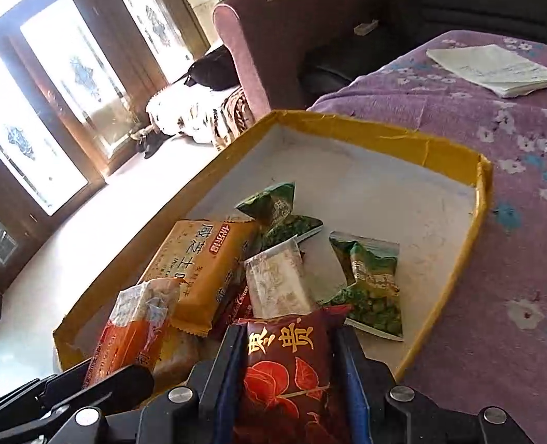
the dark red snack packet at (288, 394) distance from lens (mm) = 88
camera range to the point at (368, 345) (mm) = 173
Euclidean the point at (31, 205)–the point at (340, 421) (mm) = 3179
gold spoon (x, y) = no gold spoon visible
